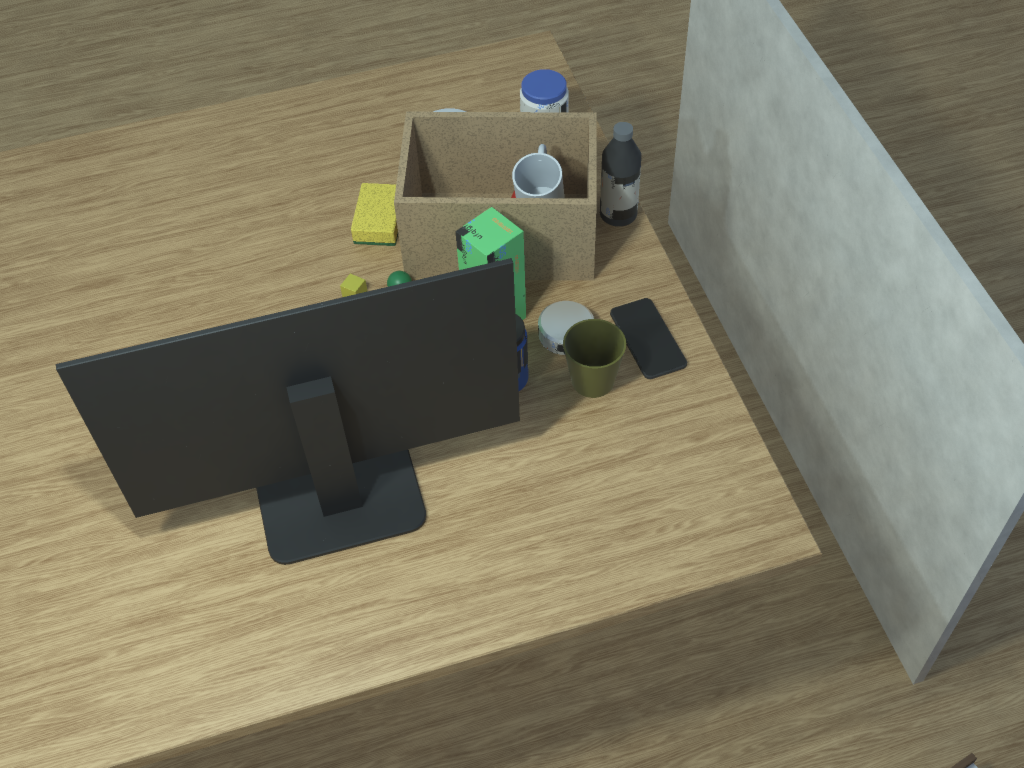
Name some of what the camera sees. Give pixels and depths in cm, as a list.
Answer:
- can [559, 323]: 187.3 cm
- cup [594, 351]: 184.7 cm

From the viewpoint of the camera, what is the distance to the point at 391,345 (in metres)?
1.508

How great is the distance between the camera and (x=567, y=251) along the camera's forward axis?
1.916 m

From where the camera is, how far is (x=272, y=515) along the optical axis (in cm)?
171.8

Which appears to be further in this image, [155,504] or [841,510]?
[841,510]

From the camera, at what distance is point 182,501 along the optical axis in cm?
163.9

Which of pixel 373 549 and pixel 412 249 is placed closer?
pixel 373 549

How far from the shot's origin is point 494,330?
1.541 metres

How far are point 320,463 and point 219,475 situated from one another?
0.133m

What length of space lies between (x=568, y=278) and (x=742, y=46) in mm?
597

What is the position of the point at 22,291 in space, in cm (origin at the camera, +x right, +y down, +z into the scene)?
(-78.2, -14.8, 198.9)

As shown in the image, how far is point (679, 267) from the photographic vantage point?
110.75 inches

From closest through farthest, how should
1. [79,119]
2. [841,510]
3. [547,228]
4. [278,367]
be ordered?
1. [278,367]
2. [547,228]
3. [841,510]
4. [79,119]

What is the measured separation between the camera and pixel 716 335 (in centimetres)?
269.4

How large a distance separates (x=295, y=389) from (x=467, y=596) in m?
0.369

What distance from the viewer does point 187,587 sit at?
1.667 metres

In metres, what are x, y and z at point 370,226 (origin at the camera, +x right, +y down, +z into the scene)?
(-0.228, -0.254, 2.005)

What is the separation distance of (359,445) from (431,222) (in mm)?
403
